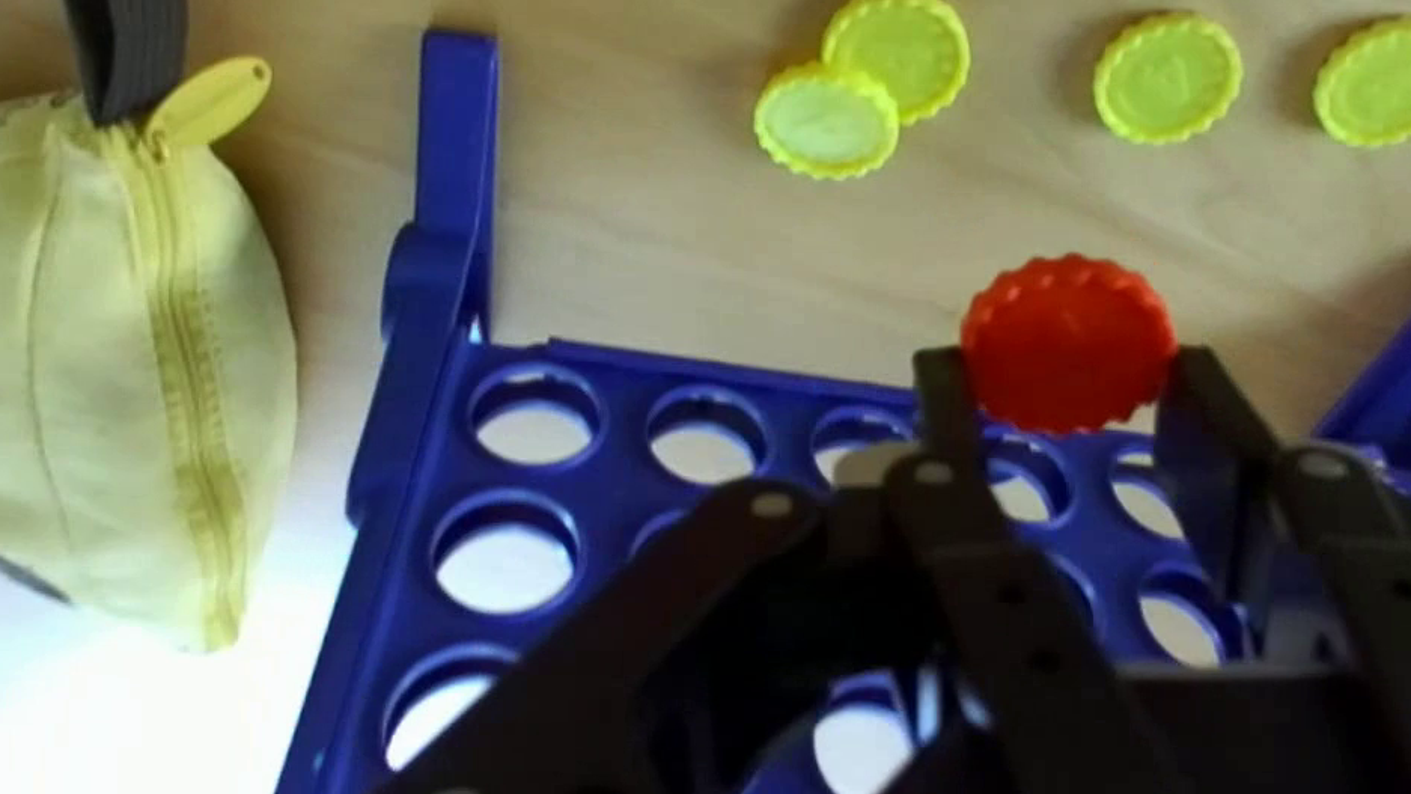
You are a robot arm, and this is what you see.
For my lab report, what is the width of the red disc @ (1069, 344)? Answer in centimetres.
3.1cm.
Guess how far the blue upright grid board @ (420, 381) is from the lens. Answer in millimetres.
227mm.
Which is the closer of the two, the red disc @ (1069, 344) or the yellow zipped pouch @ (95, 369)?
The red disc.
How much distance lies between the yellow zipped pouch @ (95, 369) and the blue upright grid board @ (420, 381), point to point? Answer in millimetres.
84mm.
